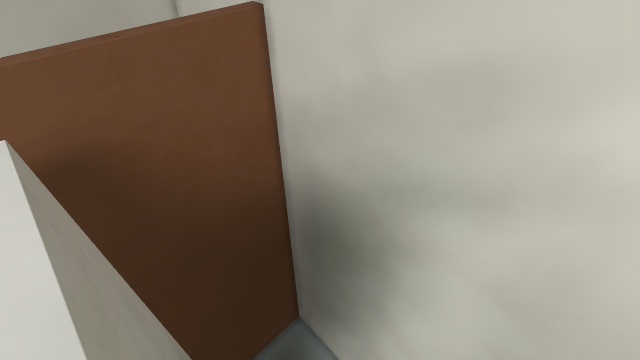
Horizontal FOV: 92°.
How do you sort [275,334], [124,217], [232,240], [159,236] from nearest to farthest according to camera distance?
[124,217], [159,236], [232,240], [275,334]

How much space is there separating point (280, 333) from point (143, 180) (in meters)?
1.621

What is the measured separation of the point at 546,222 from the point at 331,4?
61.0 centimetres

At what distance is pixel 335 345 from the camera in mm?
1890

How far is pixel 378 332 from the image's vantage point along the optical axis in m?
1.336

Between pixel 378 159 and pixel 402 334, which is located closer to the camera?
pixel 378 159

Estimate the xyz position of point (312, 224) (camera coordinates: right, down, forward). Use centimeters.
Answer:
(-3.1, 18.5, 129.7)

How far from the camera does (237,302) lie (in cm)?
151.8

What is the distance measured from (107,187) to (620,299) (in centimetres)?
110.5

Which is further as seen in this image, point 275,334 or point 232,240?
point 275,334

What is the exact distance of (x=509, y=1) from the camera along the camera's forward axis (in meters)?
0.447

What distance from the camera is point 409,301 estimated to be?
1.033 meters

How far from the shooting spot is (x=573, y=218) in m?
0.527

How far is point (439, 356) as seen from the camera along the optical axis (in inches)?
41.84

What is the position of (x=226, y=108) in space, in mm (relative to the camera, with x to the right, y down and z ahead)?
(-278, -213, 929)

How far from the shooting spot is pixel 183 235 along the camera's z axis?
1059 millimetres

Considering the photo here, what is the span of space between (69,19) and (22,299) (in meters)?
1.138

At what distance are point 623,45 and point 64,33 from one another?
1440 mm

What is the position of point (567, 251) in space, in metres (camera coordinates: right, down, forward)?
(0.445, 0.129, 0.562)

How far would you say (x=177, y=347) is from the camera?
0.954 meters

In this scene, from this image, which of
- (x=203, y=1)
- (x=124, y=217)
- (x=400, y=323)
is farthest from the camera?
(x=400, y=323)

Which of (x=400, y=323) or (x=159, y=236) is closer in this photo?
(x=159, y=236)

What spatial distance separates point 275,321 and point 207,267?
909mm
